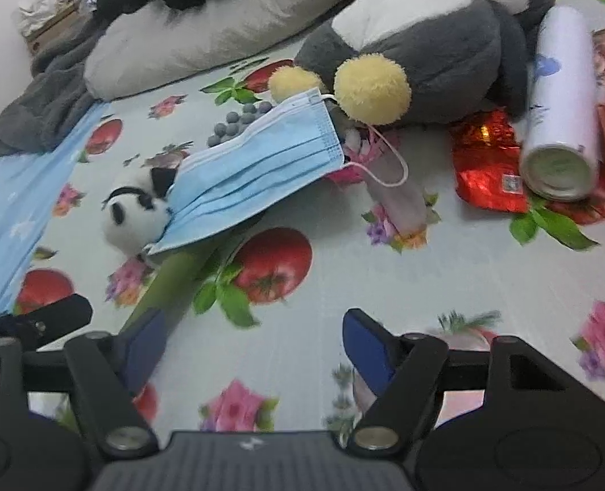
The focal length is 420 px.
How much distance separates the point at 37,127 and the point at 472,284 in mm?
724

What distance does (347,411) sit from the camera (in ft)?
0.820

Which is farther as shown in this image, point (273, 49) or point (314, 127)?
point (273, 49)

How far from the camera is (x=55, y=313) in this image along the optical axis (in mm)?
194

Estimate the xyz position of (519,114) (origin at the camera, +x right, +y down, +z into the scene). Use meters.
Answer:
(0.183, -0.103, 0.304)

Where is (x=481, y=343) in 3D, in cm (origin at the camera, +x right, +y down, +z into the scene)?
(11.3, 6.2, 24.4)

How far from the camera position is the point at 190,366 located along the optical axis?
30.6cm

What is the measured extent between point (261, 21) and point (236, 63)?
2.72 inches

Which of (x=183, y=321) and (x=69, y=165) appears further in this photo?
(x=69, y=165)

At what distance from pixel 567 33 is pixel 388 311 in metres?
0.286

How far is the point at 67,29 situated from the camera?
0.881 meters

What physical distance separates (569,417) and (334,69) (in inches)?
12.49

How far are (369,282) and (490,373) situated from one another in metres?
0.220

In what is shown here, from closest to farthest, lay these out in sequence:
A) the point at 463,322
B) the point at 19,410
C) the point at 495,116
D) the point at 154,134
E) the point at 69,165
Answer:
the point at 19,410 → the point at 463,322 → the point at 495,116 → the point at 154,134 → the point at 69,165

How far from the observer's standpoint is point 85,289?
390mm

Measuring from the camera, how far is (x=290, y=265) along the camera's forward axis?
0.326m

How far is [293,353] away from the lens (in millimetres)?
285

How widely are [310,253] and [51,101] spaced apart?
693 millimetres

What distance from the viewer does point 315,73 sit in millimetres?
330

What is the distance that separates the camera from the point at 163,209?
360mm

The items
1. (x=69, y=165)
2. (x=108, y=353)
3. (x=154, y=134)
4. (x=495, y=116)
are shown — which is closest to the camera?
(x=108, y=353)

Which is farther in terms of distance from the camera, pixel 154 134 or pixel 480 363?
pixel 154 134

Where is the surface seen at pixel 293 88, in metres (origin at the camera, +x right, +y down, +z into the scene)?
(-0.006, -0.129, 0.333)
